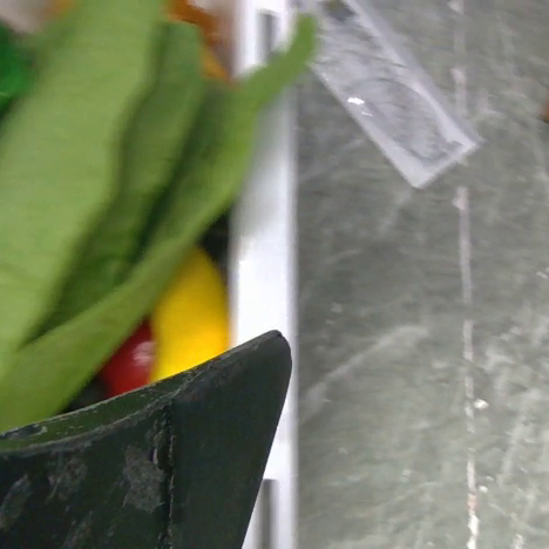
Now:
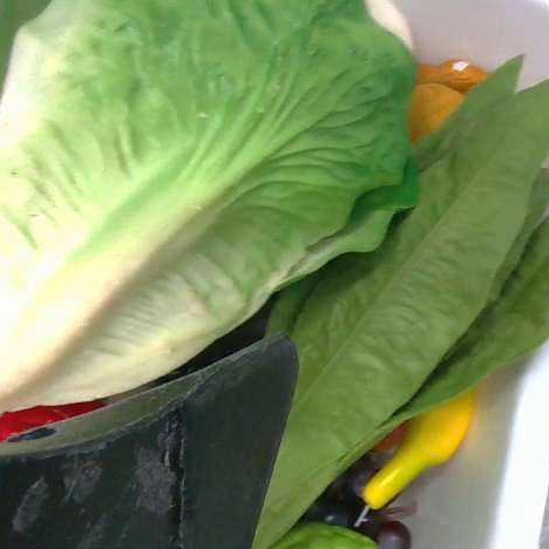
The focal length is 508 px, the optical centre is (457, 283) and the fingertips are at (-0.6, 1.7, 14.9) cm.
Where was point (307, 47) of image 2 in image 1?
out of view
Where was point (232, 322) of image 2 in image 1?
out of view
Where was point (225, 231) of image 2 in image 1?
out of view
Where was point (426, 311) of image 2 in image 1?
[45, 202]
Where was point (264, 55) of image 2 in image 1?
out of view
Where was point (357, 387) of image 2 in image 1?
out of view
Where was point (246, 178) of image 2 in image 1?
out of view
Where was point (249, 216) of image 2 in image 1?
out of view
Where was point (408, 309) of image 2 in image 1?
[22, 205]
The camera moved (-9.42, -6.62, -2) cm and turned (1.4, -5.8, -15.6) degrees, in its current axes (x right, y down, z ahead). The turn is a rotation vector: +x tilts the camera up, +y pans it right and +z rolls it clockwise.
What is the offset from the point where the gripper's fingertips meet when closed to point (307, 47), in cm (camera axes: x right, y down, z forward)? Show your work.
Match in image 1: out of view, so can't triangulate
Estimated depth ≈ 16.3 cm
Right of the camera = (x − centre x) × depth ÷ focal length = (307 − 457) × 16.3 ÷ 508 = -4.8 cm
Down from the camera = (y − centre y) × depth ÷ focal length = (47 − 283) × 16.3 ÷ 508 = -7.6 cm
Offset = (right, down, depth) − fingertips = (-4.8, -7.6, 16.3) − (-0.6, 1.7, 14.9) = (-4.2, -9.3, 1.4) cm
Between the fingers? no
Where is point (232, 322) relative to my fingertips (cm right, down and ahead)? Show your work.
Match in image 1: out of view, so can't triangulate
Estimated depth ≈ 17.5 cm
Right of the camera = (x − centre x) × depth ÷ focal length = (232 − 457) × 17.5 ÷ 508 = -7.8 cm
Down from the camera = (y − centre y) × depth ÷ focal length = (322 − 283) × 17.5 ÷ 508 = 1.3 cm
Offset = (right, down, depth) − fingertips = (-7.8, 1.3, 17.5) − (-0.6, 1.7, 14.9) = (-7.2, -0.4, 2.6) cm
Between the fingers? no
